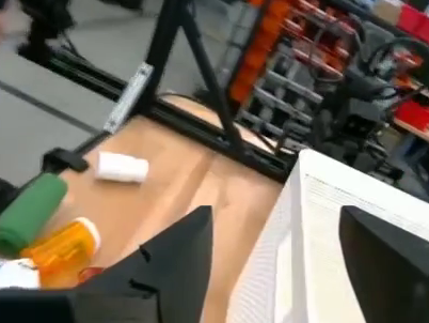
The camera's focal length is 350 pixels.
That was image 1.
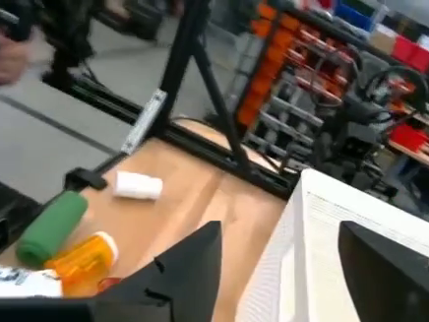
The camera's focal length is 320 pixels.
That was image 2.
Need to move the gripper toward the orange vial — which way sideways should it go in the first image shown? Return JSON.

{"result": "left"}

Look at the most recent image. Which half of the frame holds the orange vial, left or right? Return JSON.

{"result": "left"}

